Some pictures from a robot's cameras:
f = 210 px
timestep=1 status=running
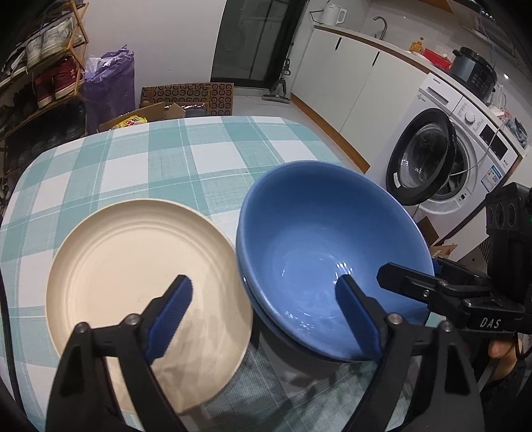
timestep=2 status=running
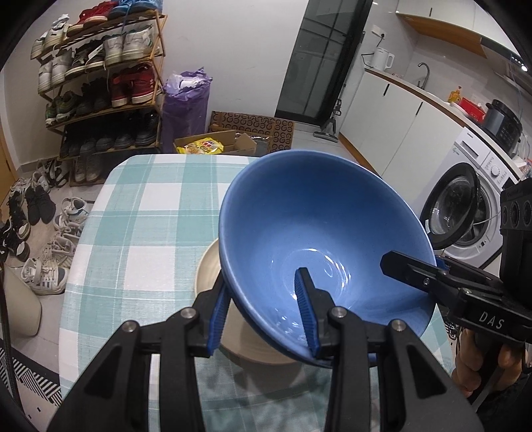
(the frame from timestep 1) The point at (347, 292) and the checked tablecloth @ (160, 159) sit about 0.30 m from each other.
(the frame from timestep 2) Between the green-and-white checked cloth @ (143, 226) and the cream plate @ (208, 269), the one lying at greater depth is the green-and-white checked cloth.
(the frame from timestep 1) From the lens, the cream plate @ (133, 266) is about 0.17 m away.
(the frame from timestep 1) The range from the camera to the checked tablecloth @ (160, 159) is 0.28 m.
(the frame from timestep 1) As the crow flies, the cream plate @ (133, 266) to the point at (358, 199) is 0.24 m.
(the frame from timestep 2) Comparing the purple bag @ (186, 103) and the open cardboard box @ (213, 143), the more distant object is the open cardboard box.
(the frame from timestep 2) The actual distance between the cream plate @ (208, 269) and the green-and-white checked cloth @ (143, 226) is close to 0.15 m.
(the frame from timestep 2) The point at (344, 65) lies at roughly 1.37 m from the camera.
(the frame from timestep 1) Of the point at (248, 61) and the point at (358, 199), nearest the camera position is the point at (358, 199).
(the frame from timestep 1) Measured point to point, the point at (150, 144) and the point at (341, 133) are 1.42 m apart.
